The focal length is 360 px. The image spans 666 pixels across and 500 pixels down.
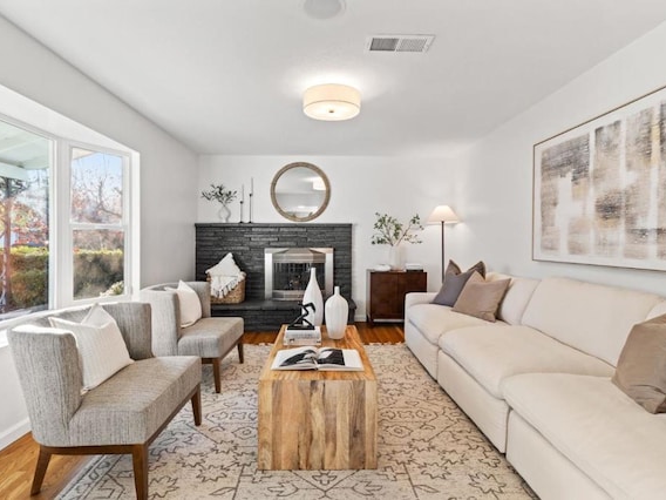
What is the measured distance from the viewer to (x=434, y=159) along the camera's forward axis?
539 centimetres

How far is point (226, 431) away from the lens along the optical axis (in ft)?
7.40

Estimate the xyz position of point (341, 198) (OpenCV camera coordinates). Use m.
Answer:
(0.12, -0.74, 5.30)

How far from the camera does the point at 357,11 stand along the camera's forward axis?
192 centimetres

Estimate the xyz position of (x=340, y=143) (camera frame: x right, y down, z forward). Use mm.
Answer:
(92, -1326, 4566)

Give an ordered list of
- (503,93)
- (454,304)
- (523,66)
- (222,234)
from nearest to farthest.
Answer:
(523,66)
(503,93)
(454,304)
(222,234)

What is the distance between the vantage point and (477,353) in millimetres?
2288

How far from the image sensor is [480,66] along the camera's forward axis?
8.35 feet

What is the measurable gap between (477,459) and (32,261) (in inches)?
131

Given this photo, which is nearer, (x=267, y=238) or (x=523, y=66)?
(x=523, y=66)

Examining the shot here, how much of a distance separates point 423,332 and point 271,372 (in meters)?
1.74

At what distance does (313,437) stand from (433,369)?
4.89ft

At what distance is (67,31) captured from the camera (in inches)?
81.5

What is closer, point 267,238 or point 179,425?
point 179,425

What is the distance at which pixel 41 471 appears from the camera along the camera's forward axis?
5.38ft

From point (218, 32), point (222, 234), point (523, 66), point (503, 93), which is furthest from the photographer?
point (222, 234)

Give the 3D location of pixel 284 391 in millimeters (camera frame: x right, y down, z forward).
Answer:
(-251, 727, 1870)

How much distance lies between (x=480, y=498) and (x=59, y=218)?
136 inches

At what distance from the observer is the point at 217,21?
6.55ft

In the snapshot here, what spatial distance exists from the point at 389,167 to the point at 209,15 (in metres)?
3.72

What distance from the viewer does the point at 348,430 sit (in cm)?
187

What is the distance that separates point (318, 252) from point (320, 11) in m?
3.54

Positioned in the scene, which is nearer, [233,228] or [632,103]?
[632,103]
